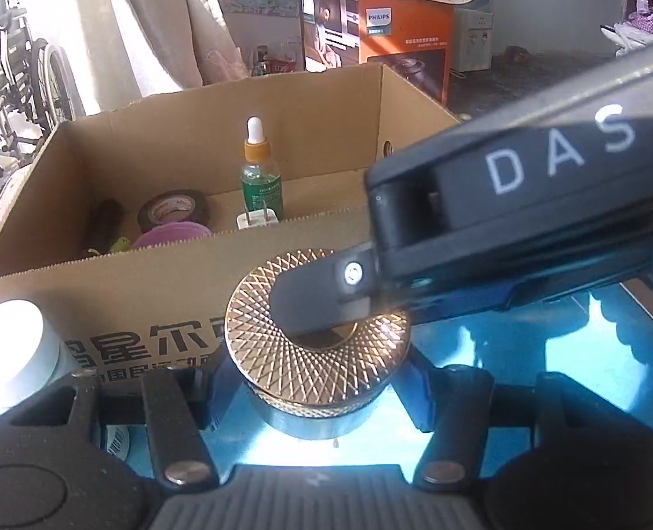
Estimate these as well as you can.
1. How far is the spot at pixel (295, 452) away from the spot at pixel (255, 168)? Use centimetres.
around 22.3 cm
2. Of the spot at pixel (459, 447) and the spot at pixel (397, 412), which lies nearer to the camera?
the spot at pixel (459, 447)
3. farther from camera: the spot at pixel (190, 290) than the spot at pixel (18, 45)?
no
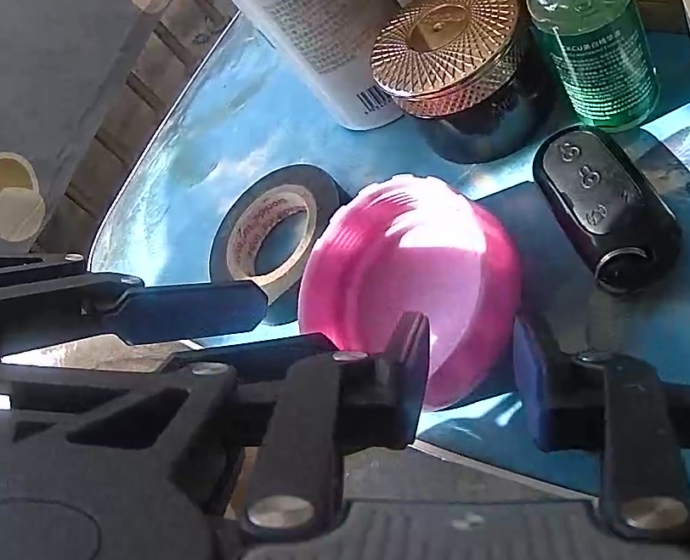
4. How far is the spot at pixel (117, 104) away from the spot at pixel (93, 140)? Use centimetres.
around 11.1 cm
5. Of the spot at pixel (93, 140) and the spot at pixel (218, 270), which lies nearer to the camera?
the spot at pixel (218, 270)
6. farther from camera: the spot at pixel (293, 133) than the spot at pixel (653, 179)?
yes
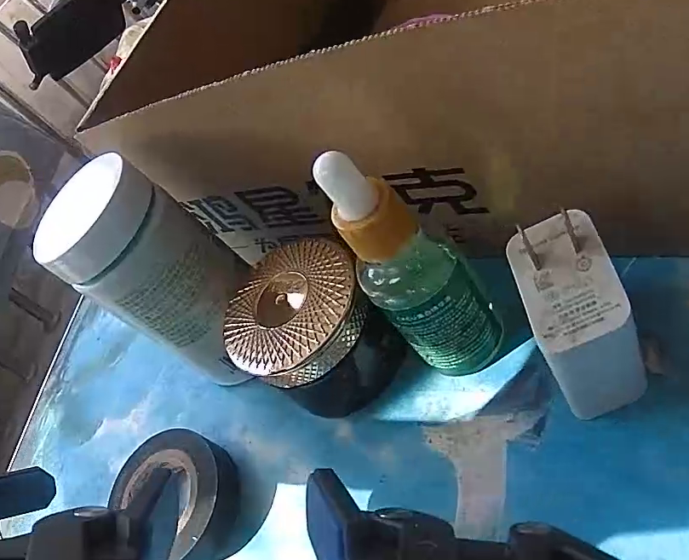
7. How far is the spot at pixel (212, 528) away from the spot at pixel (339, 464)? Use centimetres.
around 5.7 cm
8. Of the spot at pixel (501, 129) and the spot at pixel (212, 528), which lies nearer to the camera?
the spot at pixel (501, 129)
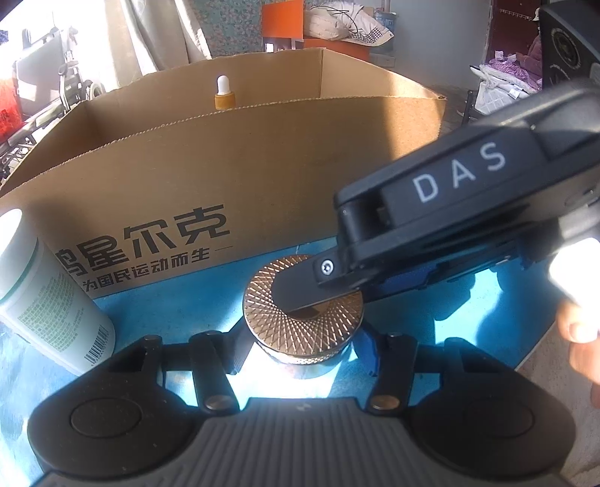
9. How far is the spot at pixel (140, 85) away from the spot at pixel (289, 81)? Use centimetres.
around 18.6 cm
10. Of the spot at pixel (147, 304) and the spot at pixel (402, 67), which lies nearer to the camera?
the spot at pixel (147, 304)
